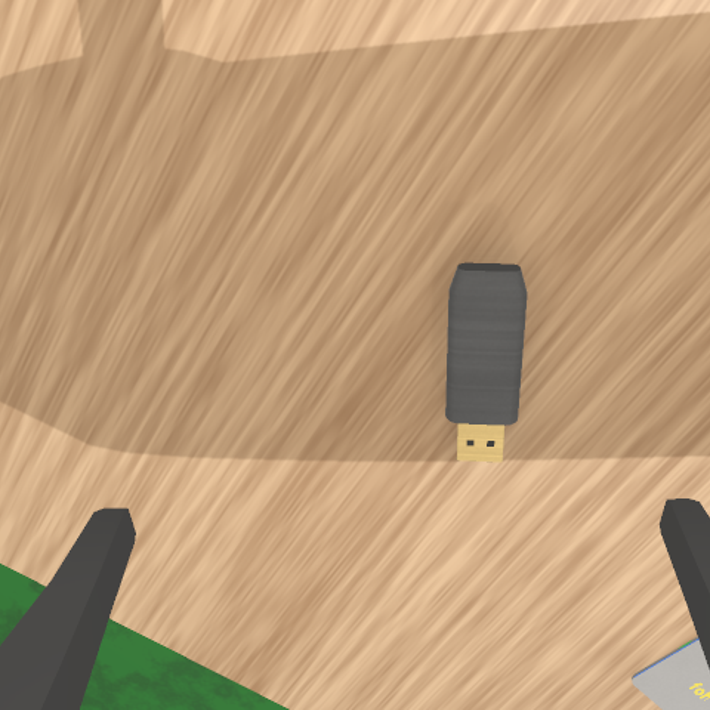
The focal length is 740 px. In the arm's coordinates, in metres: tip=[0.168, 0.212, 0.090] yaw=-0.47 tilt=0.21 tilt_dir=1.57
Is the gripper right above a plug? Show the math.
Plug: pixel (484, 355)
Spot straight below the gripper: (436, 256)
Offset right in the image: about 0.012 m
Offset up in the image: about -0.022 m
Image right, in the arm's axes = (cos(yaw), sin(yaw)) = (cos(-0.47), sin(-0.47)) = (0.892, -0.453)
Image up, in the arm's axes = (-sin(yaw), cos(yaw)) = (0.453, 0.892)
Move = offset right * image right + offset up * image up = 0.012 * (0.892, -0.453) + (-0.022) * (0.453, 0.892) = (0.001, -0.025) m
New position = tip + move = (0.168, 0.212) + (0.001, -0.025) = (0.169, 0.187) m
Length of the move = sqrt(0.001^2 + (-0.025)^2) = 0.025 m
Lined up (within 0.02 m)? 0.025 >= 0.02, so no
